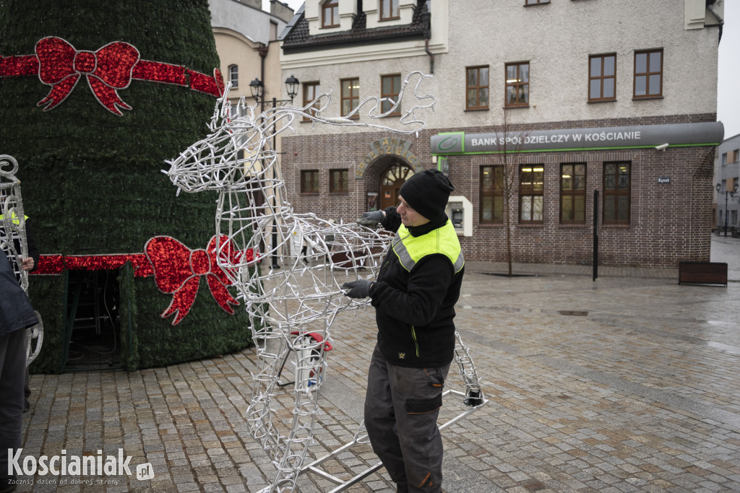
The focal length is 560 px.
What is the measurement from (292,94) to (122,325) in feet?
34.2

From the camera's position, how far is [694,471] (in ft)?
12.8

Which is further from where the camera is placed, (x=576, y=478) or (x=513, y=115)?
(x=513, y=115)

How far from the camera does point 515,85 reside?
19.3 m

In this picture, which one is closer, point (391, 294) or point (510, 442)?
point (391, 294)

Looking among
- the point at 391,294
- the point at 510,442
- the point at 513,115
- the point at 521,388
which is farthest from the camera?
the point at 513,115

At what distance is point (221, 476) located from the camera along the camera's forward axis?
382 cm

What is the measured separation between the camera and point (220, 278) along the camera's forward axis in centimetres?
674

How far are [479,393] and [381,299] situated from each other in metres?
2.12

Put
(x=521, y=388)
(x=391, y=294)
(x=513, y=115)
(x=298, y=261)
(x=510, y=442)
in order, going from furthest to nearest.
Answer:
1. (x=513, y=115)
2. (x=521, y=388)
3. (x=510, y=442)
4. (x=298, y=261)
5. (x=391, y=294)

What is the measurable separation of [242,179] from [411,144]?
17.6 metres

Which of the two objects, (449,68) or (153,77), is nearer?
(153,77)

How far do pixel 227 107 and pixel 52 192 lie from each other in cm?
365

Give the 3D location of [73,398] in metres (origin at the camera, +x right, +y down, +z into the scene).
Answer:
(-2.81, 1.44, 5.33)

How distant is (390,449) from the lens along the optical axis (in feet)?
10.3

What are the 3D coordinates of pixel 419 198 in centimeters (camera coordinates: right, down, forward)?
(25, -25, 289)

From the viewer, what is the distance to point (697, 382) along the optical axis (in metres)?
5.95

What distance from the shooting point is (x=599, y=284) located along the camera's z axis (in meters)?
14.4

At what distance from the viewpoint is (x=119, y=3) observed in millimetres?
6207

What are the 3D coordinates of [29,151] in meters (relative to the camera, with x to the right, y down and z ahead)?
(-3.72, -1.04, 6.16)

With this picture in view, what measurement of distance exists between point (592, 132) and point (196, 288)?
15441 mm

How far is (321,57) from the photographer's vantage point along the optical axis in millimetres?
21438

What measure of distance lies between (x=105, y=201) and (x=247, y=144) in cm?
356
